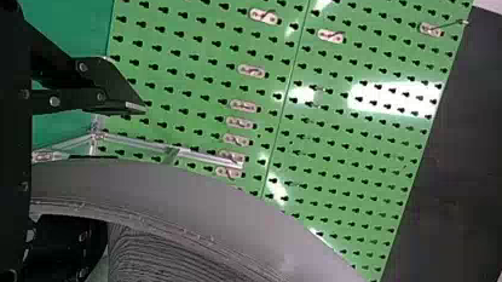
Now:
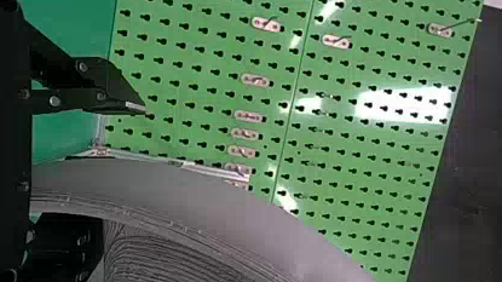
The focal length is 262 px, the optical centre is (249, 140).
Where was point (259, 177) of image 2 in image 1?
[252, 165]
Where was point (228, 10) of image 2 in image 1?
[226, 0]
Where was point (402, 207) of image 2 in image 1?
[385, 196]
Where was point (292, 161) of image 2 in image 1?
[284, 150]
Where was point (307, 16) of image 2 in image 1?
[304, 10]
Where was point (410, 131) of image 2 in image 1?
[396, 125]
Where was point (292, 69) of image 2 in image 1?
[287, 62]
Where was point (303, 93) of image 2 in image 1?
[297, 86]
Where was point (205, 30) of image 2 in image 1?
[203, 20]
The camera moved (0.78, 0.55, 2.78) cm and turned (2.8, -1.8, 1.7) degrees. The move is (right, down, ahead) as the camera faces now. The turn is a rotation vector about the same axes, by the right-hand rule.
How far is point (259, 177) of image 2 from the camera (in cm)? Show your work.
Same point in image 1: (252, 165)
Lens distortion: small
Corrected for the turn = (252, 165) rotated by (-2.8, 1.8, -1.7) degrees = (261, 178)
Disparity in x = 261 - 259 = 2 px, too small to triangulate
Estimated depth ≈ 74.8 cm
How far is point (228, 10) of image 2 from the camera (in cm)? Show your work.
Same point in image 1: (226, 0)
Lens distortion: small
Corrected for the turn = (226, 0) rotated by (-2.8, 1.8, -1.7) degrees = (231, 17)
Disparity in y = 17 - 10 = 7 px, too small to triangulate
Estimated depth ≈ 68.3 cm
